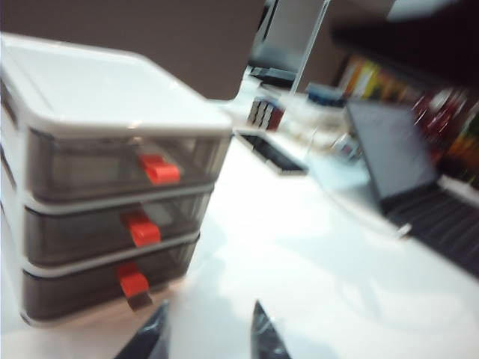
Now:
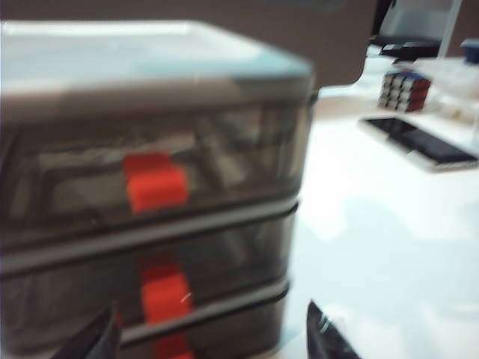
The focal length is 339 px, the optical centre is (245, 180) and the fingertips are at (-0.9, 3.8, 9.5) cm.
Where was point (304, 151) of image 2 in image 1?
[221, 162]
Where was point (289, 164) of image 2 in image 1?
[211, 167]
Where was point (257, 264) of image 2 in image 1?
[182, 221]
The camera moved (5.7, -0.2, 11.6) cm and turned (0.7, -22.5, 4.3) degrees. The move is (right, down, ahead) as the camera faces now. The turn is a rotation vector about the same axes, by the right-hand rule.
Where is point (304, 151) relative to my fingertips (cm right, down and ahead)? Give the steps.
Match in image 1: (221, 162)
Lens distortion: small
Corrected for the turn = (221, 162) rotated by (-0.7, 22.5, -4.3) degrees = (357, 162)
Shift in x = 357 - 304 = 53 px
Pixels from centre = 357 - 245 = 112 px
Depth = (focal length × move right - pixels from centre × move ahead) / shift = (339 × 5.7 - 112 × 11.6) / 53 = (1932.3 - 1299.2) / 53 = 633.1 / 53 = 11.9 cm
Right of the camera = (x - centre x) × depth / focal length = (304 - 245) × 11.9 / 339 = 2.1 cm
Down from the camera = (y - centre y) × depth / focal length = (151 - 180) × 11.9 / 339 = -1.0 cm
From the fingertips = (right, down, depth) - fingertips = (2.1, -1.0, 11.9) - (-0.9, 3.8, 9.5) = (3.0, -4.8, 2.4) cm
Between the fingers? no
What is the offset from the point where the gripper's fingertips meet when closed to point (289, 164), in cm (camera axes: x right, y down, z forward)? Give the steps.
Match in image 1: (211, 167)
Lens distortion: small
Corrected for the turn = (211, 167) rotated by (-0.7, 22.5, -4.3) degrees = (346, 168)
Shift in x = 346 - 289 = 57 px
Pixels from centre = 346 - 245 = 101 px
Depth = (focal length × move right - pixels from centre × move ahead) / shift = (339 × 5.7 - 101 × 11.6) / 57 = (1932.3 - 1171.6) / 57 = 760.7 / 57 = 13.3 cm
Right of the camera = (x - centre x) × depth / focal length = (289 - 245) × 13.3 / 339 = 1.7 cm
Down from the camera = (y - centre y) × depth / focal length = (164 - 180) × 13.3 / 339 = -0.6 cm
From the fingertips = (right, down, depth) - fingertips = (1.7, -0.6, 13.3) - (-0.9, 3.8, 9.5) = (2.6, -4.4, 3.8) cm
Between the fingers? no
